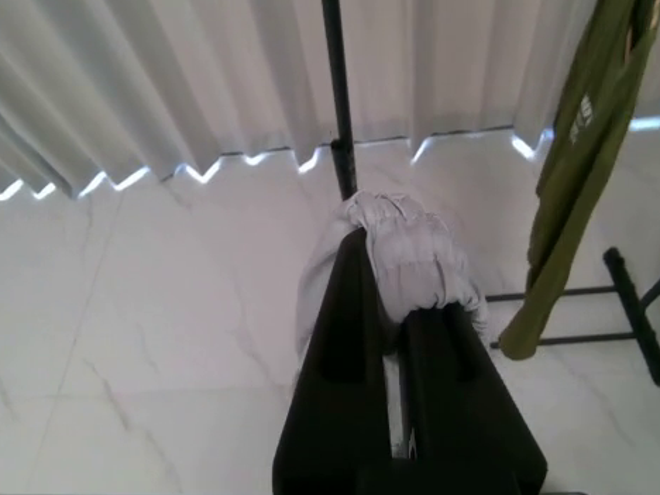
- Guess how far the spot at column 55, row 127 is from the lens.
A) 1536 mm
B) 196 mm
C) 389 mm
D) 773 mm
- A
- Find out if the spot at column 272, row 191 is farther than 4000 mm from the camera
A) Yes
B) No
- B
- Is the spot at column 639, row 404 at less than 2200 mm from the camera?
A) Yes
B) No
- A
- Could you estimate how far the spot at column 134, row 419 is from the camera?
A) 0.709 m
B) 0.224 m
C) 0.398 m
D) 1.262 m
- D
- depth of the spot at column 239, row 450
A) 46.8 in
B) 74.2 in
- A
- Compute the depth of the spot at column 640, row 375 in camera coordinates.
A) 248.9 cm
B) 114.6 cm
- B
